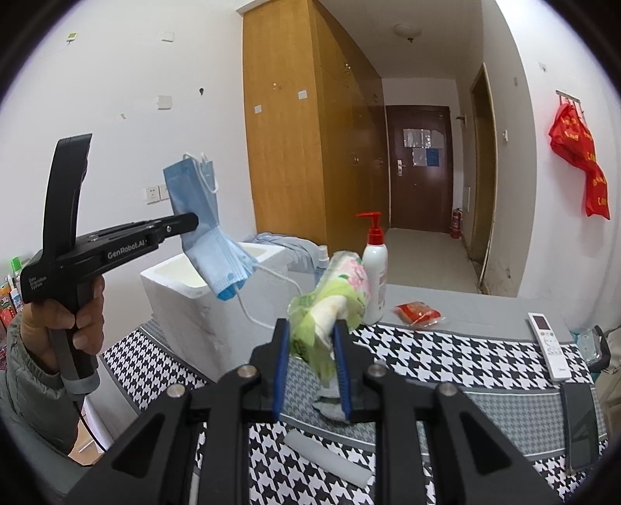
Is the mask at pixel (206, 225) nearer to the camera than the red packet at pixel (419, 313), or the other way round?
Between the red packet at pixel (419, 313) and the mask at pixel (206, 225), the lens is nearest to the mask.

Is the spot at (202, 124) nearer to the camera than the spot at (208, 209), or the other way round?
Between the spot at (208, 209) and the spot at (202, 124), the lens is nearest to the spot at (208, 209).

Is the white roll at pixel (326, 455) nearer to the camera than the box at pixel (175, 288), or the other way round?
Between the box at pixel (175, 288) and the white roll at pixel (326, 455), the lens is nearest to the white roll.

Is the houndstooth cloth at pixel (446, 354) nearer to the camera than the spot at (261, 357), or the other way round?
Between the spot at (261, 357) and the houndstooth cloth at pixel (446, 354), the lens is nearest to the spot at (261, 357).

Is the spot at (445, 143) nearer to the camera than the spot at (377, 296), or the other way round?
Between the spot at (377, 296) and the spot at (445, 143), the lens is nearest to the spot at (377, 296).

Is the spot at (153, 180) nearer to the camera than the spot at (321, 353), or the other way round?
Between the spot at (321, 353) and the spot at (153, 180), the lens is nearest to the spot at (321, 353).

